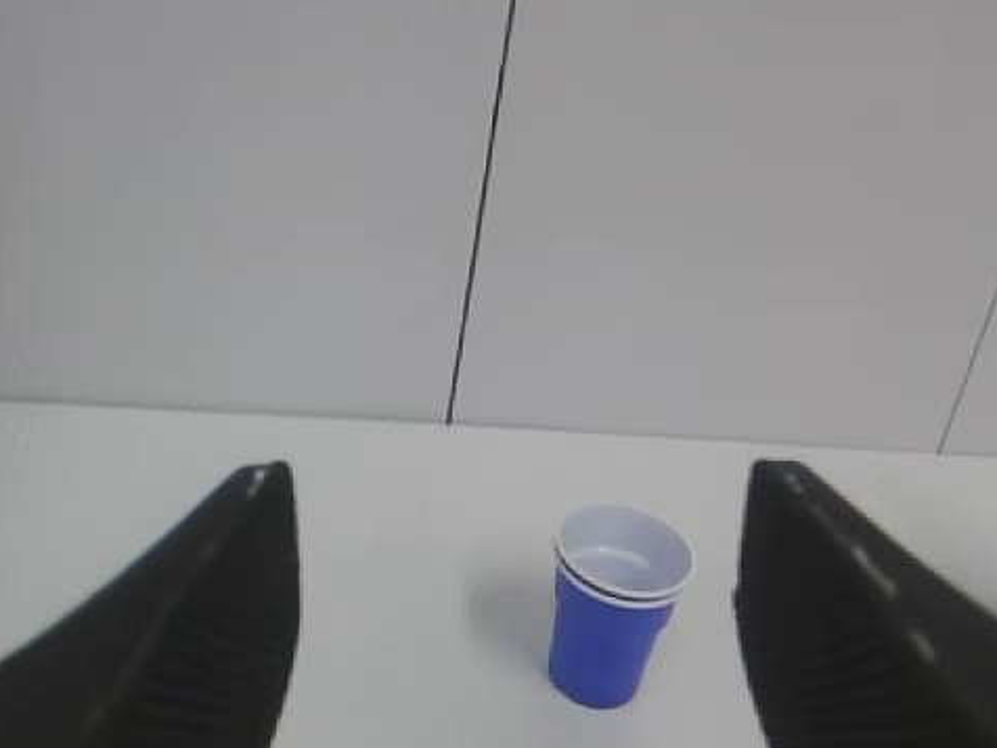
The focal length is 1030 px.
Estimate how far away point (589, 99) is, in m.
0.687
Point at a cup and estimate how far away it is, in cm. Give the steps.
Position in the image: (621, 562)
Endpoints: (562, 690), (643, 513)
Size in pixels = sqrt((643 - 562)^2 + (690 - 513)^2) = 195 px
Actual size ≈ 10.1 cm
Depth = focal length * actual size / size in pixels = 1030 * 10.1 / 195 = 53.3 cm
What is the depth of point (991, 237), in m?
0.762
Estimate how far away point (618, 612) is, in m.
0.506
